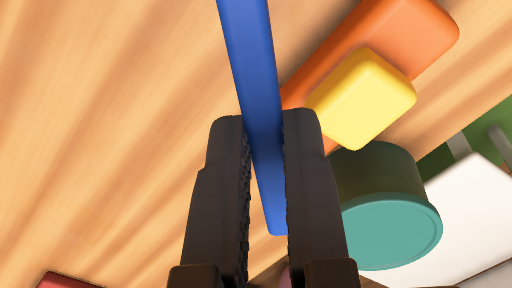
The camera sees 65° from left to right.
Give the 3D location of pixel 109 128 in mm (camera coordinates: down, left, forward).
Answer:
(-13, 126, 347)

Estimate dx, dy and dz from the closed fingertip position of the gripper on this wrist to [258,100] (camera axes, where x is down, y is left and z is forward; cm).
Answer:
(-0.8, 0.3, -1.6)

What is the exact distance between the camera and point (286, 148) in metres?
0.110

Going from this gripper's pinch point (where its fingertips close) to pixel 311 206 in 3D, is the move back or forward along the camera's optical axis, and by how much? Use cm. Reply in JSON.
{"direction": "back", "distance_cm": 3.7}

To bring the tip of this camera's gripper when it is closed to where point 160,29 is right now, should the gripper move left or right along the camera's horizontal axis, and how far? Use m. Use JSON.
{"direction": "left", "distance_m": 0.070}

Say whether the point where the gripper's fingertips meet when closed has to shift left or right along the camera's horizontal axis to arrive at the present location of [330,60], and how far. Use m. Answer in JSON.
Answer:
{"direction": "right", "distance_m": 0.045}

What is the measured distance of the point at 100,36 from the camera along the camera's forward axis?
0.289m

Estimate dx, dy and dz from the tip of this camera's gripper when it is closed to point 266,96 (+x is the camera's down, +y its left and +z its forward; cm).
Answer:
(-0.9, 0.0, -1.7)

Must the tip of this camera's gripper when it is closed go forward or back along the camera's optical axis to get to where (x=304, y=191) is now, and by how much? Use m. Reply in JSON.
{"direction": "back", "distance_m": 0.033}

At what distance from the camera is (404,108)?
253mm

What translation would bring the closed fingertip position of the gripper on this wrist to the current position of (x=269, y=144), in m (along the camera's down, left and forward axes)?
(0.004, -0.001, -0.005)

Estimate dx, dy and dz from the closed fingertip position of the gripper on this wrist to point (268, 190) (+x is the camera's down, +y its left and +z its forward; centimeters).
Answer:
(2.0, -0.1, 1.0)

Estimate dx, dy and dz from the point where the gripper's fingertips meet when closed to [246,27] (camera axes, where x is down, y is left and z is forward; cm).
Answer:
(-2.4, 0.6, -3.1)

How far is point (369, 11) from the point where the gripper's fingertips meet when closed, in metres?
0.153

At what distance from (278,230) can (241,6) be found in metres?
0.090

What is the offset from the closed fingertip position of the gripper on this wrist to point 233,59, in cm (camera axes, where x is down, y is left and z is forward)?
(-1.8, 0.9, -2.5)

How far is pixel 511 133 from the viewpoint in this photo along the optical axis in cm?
105.1

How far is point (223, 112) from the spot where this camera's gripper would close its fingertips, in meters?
0.207
